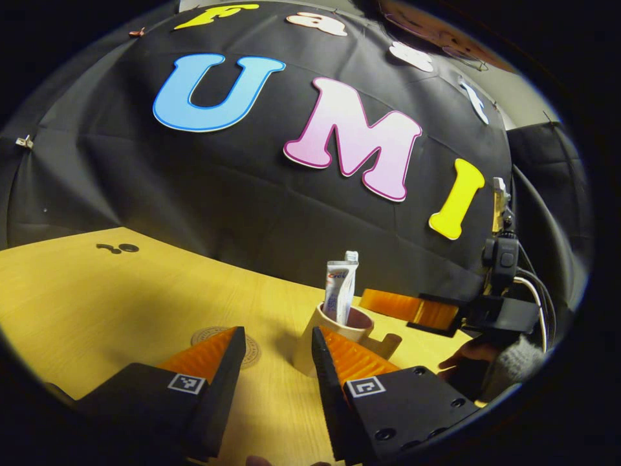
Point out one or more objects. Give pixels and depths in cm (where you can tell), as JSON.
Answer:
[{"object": "side handle", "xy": [381, 343]}, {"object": "knit sleeve", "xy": [506, 363]}, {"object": "round coaster", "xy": [206, 333]}, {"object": "toothpaste tube", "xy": [340, 292]}, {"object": "beige cup", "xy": [306, 343], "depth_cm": 22.0}, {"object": "yellow desktop", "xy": [97, 303]}]

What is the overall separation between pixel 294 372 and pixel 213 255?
0.442 metres

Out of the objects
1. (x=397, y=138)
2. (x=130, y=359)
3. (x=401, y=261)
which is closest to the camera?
(x=130, y=359)

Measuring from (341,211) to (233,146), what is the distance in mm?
326

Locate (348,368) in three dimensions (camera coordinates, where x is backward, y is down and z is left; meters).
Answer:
(-0.088, 0.081, -0.024)

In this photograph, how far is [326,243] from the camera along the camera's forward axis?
1.843 ft

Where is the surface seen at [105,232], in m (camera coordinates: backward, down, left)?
(-0.368, -0.006, 0.568)

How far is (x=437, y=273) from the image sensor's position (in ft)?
2.183

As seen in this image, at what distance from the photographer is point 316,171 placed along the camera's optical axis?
487 mm

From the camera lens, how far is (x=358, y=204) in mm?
535

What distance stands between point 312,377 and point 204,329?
0.547 ft

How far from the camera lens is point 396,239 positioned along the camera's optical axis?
0.589m

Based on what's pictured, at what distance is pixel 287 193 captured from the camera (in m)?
0.498

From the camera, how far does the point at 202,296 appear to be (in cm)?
32.8

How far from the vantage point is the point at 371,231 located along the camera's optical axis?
1.856 ft

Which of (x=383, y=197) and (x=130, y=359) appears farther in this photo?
(x=383, y=197)

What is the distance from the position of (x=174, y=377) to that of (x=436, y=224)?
0.729m

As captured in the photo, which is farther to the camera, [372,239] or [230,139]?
[372,239]
